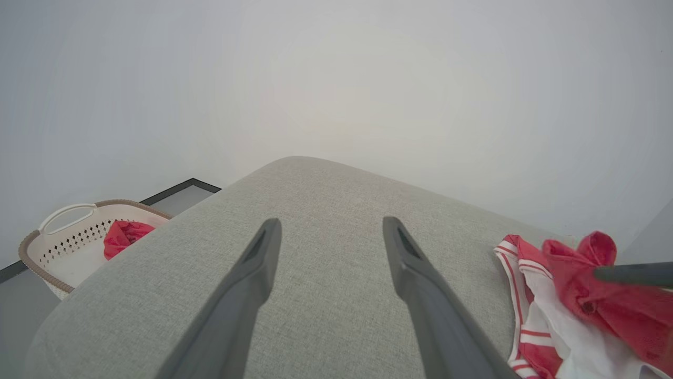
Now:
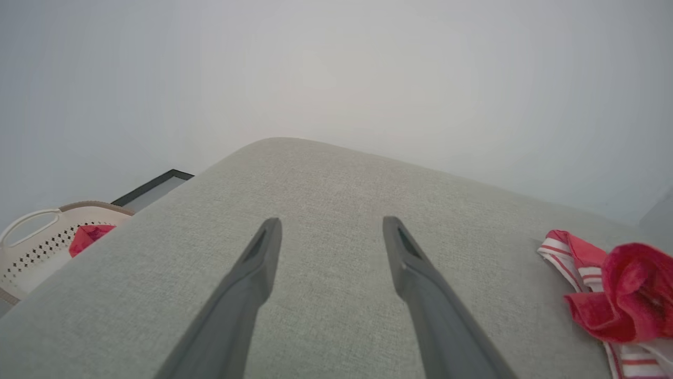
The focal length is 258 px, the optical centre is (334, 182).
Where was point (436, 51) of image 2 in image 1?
[443, 91]
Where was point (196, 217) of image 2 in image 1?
[243, 214]
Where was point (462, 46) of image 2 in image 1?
[466, 89]
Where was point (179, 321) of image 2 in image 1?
hidden
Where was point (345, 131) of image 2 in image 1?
[358, 154]
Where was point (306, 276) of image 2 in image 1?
[335, 264]
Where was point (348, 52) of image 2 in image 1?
[366, 87]
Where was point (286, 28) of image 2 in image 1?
[314, 63]
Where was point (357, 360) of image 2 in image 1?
[376, 326]
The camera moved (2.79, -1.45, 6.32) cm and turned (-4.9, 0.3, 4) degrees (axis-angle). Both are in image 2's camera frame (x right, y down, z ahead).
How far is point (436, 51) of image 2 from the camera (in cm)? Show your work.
In image 1: (443, 91)
Lens distortion: small
Without the rotation = (443, 91) rotated by (4.9, -0.3, -4) degrees = (438, 58)
Shift in y = 58 - 51 = 7 px, too small to triangulate
Depth by eye ≈ 49.8 cm
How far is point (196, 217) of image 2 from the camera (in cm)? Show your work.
In image 1: (243, 214)
Lens distortion: small
Without the rotation = (243, 214) rotated by (4.9, -0.3, -4) degrees = (244, 198)
Shift in x = 244 - 196 = 48 px
Pixels from centre = 244 - 334 = -90 px
Depth = (focal length · move right - pixels from centre · move ahead) / shift = (258 · 2.79 - (-90) · 6.32) / 48 = (719.82 - (-568.8)) / 48 = 1288.62 / 48 = 26.8 cm
